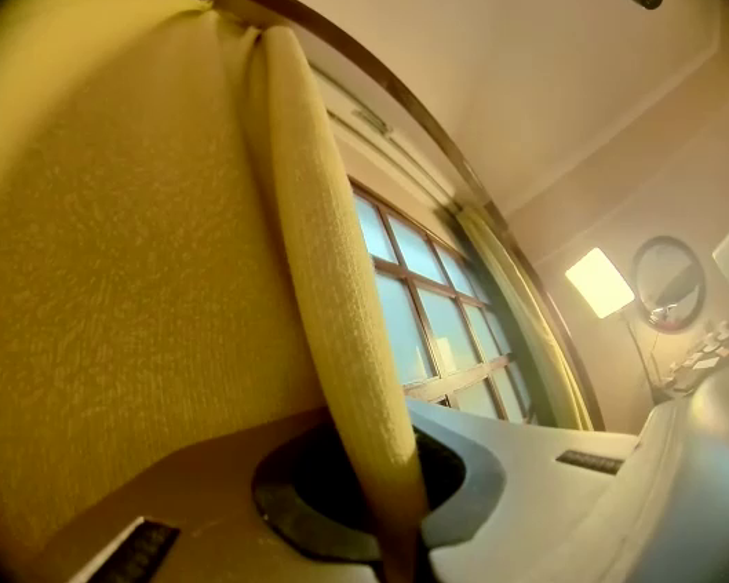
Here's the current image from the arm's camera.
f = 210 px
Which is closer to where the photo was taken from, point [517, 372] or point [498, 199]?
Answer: point [517, 372]
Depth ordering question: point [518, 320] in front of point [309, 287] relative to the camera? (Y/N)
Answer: N
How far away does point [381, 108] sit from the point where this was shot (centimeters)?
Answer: 68.2 cm
